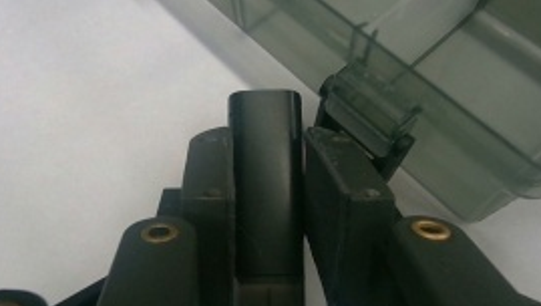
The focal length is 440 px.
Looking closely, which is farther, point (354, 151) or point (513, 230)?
point (513, 230)

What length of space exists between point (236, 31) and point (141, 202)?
6.9 centimetres

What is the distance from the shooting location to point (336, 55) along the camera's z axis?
0.364ft

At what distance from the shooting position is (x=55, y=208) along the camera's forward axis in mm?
130

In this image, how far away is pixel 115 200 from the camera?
13.1cm

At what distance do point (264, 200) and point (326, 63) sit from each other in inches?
1.84

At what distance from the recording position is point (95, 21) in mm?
160

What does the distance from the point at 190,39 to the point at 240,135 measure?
0.072m

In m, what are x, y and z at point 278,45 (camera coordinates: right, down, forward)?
(0.002, -0.033, 0.138)

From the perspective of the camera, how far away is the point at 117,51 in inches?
6.08

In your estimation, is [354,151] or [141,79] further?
[141,79]

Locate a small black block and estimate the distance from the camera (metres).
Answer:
(266,184), 0.093 metres

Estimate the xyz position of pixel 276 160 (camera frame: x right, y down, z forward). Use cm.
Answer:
(0.1, 0.2, 9.5)

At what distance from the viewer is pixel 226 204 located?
7.5 cm

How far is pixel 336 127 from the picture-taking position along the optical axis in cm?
11.8

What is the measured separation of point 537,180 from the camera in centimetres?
8.9

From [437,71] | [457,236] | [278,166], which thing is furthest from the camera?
[437,71]

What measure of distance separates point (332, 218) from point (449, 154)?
0.042 m
